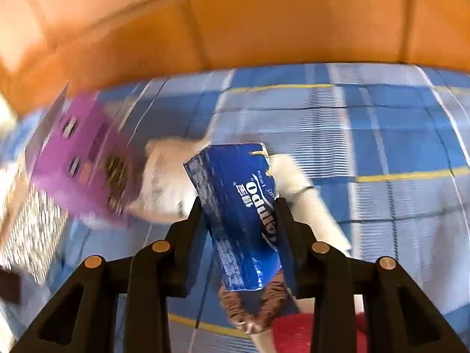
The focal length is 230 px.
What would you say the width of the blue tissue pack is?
0.035 m.
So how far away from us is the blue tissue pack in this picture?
0.110 m.
